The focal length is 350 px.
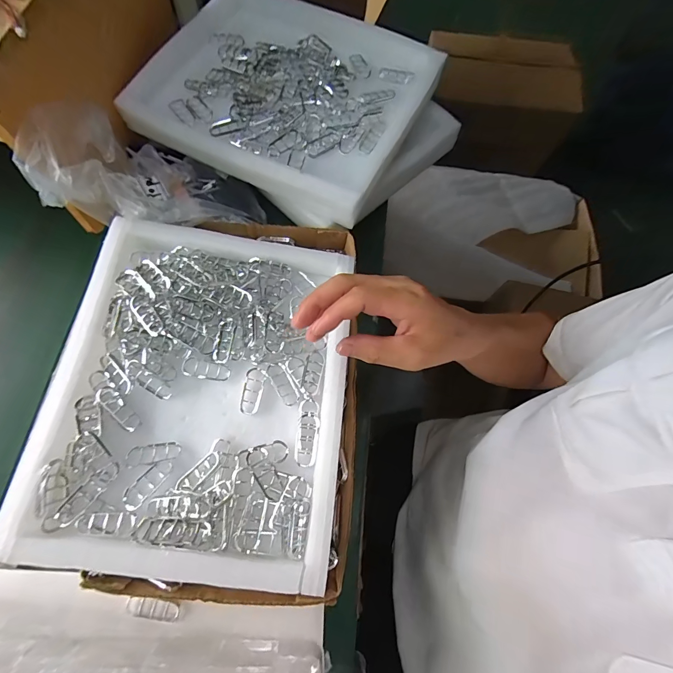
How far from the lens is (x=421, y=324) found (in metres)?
0.28

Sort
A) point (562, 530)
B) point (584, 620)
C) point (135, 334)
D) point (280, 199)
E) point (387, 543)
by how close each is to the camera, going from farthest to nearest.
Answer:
point (387, 543) > point (280, 199) > point (135, 334) > point (562, 530) > point (584, 620)

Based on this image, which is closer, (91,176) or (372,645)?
(91,176)

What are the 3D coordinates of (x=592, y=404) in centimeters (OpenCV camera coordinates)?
(20.3, 5.5, 28.9)

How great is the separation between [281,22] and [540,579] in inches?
29.66

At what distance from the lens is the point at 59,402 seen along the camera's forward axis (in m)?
0.34

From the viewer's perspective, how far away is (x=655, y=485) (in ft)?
0.81

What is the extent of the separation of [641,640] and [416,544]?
247 mm

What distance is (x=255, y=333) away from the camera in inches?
15.25

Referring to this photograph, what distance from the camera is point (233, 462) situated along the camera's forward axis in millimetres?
340

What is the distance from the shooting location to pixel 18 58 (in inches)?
13.11

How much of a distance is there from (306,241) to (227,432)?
0.27m

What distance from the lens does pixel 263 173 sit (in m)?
0.44

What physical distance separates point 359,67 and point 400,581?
2.332 feet

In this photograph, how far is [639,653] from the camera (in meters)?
0.22

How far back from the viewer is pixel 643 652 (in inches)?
8.75

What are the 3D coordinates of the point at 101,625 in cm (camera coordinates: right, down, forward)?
(-22.5, 27.6, 31.6)

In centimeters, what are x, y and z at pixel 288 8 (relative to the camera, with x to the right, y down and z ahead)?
(-7.3, -47.5, 53.0)

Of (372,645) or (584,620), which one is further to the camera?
(372,645)

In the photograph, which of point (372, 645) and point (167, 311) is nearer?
point (167, 311)

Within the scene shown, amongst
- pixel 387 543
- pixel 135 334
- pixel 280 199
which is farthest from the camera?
pixel 387 543

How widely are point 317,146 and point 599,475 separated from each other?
458 mm

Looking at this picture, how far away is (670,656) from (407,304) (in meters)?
0.27
